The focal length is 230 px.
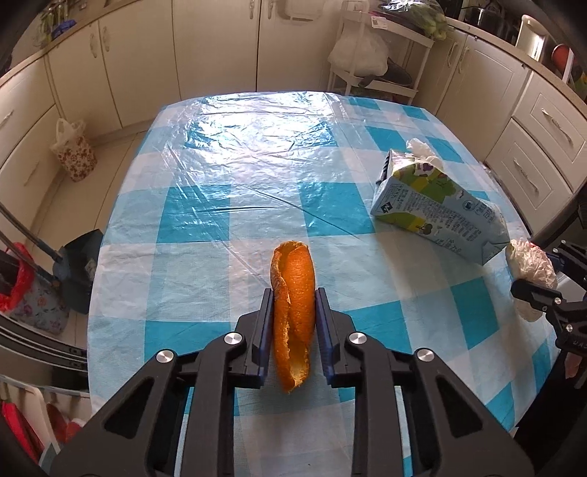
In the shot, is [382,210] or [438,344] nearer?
[438,344]

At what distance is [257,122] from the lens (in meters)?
0.241

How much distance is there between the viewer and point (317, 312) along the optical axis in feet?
0.335

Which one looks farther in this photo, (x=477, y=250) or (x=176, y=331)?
(x=477, y=250)

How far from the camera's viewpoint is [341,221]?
0.174 metres

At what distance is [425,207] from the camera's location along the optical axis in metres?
0.152

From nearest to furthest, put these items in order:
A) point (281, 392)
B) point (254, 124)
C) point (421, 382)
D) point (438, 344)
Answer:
point (421, 382)
point (281, 392)
point (438, 344)
point (254, 124)

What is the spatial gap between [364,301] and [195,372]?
0.367 feet

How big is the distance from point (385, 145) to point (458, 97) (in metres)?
0.792

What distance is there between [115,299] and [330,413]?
153 mm

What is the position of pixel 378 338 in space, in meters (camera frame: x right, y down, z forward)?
(0.055, 0.064, 0.126)

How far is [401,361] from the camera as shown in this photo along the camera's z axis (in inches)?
2.66

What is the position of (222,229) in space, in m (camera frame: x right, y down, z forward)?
(-0.050, -0.006, 0.157)

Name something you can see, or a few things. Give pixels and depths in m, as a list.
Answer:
- blue-and-white checked plastic tablecloth (257, 176): 0.190 m
- curved orange peel strip (294, 294): 0.110 m

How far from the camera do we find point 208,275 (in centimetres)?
13.7

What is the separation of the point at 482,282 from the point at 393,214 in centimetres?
11.7

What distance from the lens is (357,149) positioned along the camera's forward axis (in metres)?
0.231

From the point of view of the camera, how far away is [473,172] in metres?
0.252
